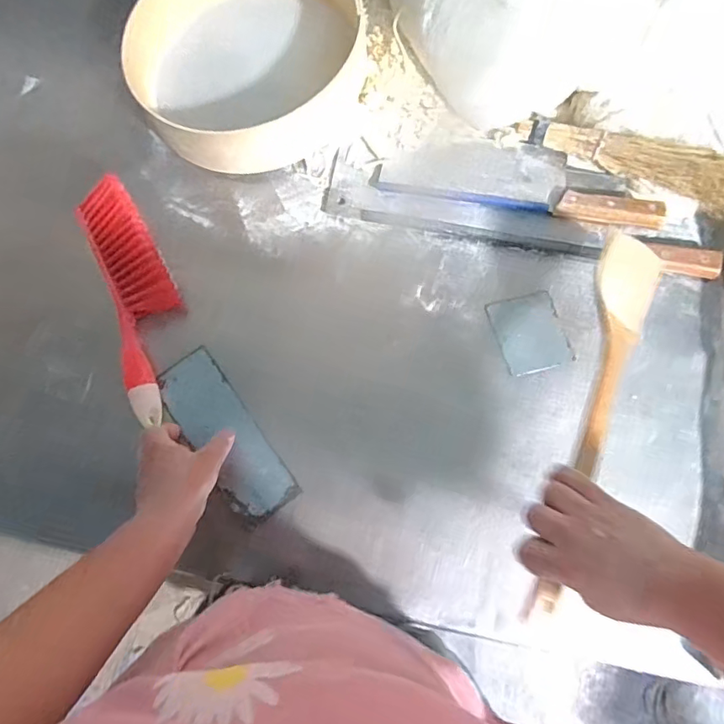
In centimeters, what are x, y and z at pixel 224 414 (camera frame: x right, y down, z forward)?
(-15.2, 5.6, 56.5)

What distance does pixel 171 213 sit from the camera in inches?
25.25

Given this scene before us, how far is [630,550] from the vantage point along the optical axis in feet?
1.321

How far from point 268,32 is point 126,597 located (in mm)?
711

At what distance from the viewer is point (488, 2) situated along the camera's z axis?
0.579 m

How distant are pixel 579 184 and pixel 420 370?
0.312 m

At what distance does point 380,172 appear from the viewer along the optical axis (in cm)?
64.3

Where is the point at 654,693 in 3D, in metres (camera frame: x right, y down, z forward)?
(0.690, 0.784, 1.309)

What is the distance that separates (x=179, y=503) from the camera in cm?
44.2

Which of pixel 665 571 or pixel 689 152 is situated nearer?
pixel 665 571

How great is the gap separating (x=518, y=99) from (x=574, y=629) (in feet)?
3.896

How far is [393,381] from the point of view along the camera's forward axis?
0.580m

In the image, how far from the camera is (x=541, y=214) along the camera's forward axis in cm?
62.7

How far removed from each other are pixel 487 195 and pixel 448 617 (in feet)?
1.543

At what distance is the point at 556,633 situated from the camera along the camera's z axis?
128.6 centimetres

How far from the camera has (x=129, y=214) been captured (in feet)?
1.924

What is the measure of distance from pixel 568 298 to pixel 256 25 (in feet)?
1.821

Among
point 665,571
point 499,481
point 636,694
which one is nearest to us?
point 665,571

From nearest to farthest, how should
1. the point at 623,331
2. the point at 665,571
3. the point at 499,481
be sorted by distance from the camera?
the point at 665,571 < the point at 623,331 < the point at 499,481

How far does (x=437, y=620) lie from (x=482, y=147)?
54.2 centimetres

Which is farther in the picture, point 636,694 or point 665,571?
point 636,694

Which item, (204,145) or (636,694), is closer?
(204,145)

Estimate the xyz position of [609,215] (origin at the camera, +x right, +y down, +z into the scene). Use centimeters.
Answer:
(28.5, -17.1, 61.5)
